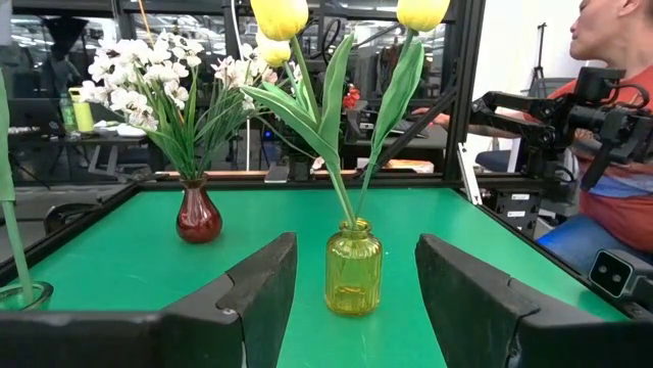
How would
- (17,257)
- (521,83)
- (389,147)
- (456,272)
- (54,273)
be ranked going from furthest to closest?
(521,83) > (389,147) > (54,273) > (17,257) > (456,272)

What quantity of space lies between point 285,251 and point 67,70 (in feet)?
12.49

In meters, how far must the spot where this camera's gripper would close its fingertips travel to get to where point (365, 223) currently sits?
0.24

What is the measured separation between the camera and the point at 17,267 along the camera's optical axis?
178 millimetres

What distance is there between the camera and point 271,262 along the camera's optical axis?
77 mm

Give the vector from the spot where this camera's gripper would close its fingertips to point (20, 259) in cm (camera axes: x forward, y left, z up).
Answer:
(7.0, 18.0, -2.0)

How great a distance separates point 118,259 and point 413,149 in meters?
0.74

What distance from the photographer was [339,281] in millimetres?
337

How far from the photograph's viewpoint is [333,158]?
0.29 metres

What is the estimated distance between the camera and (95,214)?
0.57 metres

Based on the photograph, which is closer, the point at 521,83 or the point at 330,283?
the point at 330,283

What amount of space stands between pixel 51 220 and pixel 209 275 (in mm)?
330

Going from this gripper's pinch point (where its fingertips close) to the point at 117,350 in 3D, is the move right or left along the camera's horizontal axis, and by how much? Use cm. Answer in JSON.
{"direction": "left", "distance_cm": 3.3}

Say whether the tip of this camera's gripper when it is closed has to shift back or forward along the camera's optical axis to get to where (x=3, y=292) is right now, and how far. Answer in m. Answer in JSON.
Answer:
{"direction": "forward", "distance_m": 0.071}

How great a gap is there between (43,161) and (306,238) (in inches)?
139.45

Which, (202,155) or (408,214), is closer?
(202,155)

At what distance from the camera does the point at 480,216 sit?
61.8cm

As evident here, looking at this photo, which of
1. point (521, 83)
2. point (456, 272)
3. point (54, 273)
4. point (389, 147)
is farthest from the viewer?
point (521, 83)

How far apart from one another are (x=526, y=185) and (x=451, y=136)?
0.904 ft

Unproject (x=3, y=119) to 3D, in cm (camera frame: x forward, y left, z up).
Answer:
(18.0, 17.9, 3.7)

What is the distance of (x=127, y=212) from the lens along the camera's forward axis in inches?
23.82

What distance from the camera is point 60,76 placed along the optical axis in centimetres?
292.3

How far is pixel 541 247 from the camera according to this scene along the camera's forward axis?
49.1 centimetres

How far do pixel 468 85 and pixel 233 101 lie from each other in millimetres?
512

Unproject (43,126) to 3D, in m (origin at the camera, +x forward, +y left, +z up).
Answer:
(2.046, 1.795, 0.381)

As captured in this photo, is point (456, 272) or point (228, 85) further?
point (228, 85)

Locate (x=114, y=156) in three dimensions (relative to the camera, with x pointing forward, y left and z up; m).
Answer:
(2.539, 1.667, 0.234)
